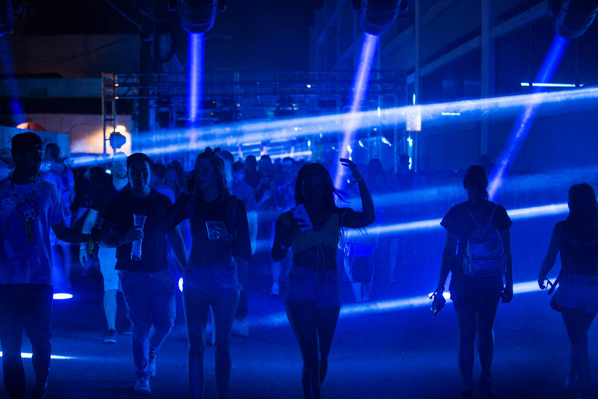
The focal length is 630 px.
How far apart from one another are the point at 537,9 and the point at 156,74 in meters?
12.3

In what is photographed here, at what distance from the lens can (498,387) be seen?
5.29 metres

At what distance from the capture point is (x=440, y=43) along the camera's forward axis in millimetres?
17797

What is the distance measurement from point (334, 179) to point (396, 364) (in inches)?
376

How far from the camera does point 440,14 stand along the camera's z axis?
698 inches

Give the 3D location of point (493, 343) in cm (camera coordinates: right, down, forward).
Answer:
(152, 113, 491)

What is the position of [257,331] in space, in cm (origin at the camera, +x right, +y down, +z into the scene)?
(-48, 152, 725)

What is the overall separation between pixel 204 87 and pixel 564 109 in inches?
507

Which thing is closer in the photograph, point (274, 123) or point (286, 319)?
point (286, 319)

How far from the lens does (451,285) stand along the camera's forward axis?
195 inches

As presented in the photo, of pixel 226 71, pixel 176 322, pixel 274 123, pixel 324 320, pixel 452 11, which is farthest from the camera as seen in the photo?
pixel 274 123

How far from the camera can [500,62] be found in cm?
1395

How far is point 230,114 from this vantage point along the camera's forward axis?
24.0m

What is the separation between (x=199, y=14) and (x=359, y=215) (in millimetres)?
3987

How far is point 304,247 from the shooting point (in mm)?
4348

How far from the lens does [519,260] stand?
1096 cm

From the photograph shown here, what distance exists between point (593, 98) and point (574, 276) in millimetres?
5988

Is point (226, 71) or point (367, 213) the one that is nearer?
point (367, 213)

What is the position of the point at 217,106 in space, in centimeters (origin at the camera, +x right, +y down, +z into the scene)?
(-303, -346, 2344)

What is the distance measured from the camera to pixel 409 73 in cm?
2172

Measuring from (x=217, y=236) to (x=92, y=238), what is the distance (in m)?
0.96

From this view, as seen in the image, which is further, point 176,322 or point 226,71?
point 226,71

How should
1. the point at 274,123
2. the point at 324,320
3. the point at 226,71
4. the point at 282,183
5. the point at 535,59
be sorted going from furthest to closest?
the point at 274,123 > the point at 226,71 > the point at 535,59 > the point at 282,183 > the point at 324,320
